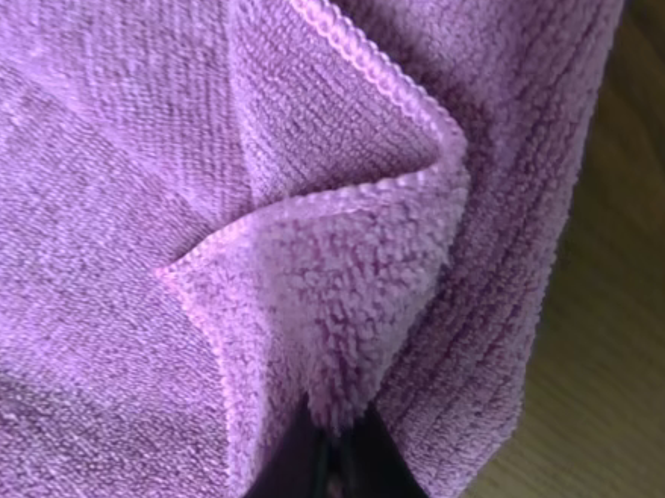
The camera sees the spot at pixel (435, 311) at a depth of 0.116 m.
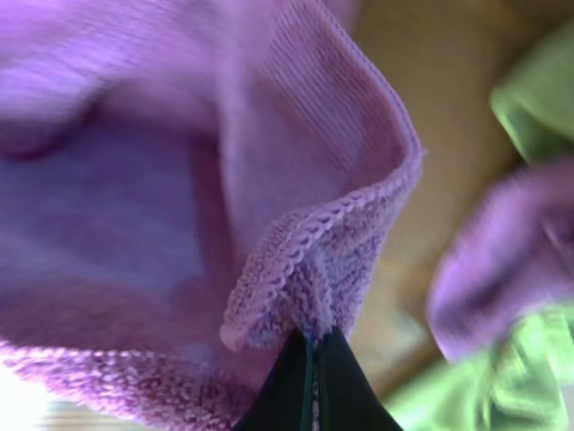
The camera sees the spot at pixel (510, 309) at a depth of 0.280 m.
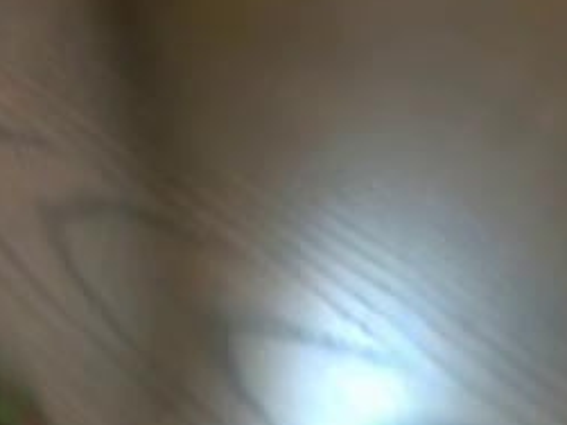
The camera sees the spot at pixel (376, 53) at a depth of 0.321 m.
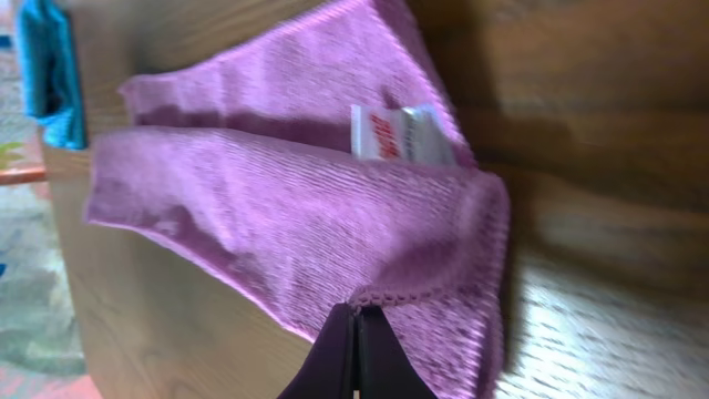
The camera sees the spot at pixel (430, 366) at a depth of 0.116 m.
